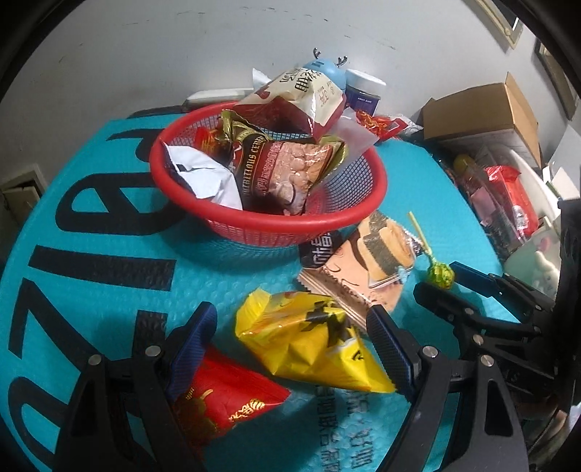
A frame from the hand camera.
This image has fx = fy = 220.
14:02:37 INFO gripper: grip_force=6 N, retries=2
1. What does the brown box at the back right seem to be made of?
Cardboard.
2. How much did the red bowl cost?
Can't tell from the photo.
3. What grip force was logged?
6 N.
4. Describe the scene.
A red bowl filled with crumpled snack wrappers sits on a teal cloth with dark line patterns. More wrappers lie on the cloth in front of it, between black gripper fingers. A cardboard box and other clutter are at the right, against a pale wall.
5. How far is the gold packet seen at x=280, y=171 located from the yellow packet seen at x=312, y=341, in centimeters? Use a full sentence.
A string stretched from the gold packet seen at x=280, y=171 to the yellow packet seen at x=312, y=341 would measure 10.2 cm.
